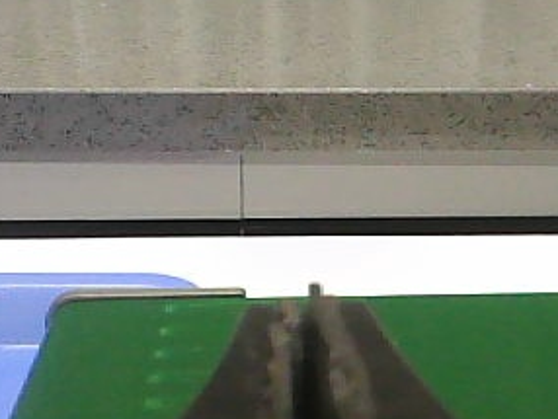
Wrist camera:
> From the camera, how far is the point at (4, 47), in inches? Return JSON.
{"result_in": 24.4}
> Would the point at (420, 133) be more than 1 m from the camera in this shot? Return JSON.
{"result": false}
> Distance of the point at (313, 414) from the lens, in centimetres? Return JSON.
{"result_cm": 9.9}
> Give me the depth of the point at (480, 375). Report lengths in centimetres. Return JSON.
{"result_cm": 33.4}
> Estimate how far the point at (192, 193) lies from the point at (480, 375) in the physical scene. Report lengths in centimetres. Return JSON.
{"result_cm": 27.7}
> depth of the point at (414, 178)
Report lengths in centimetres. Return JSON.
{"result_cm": 56.7}
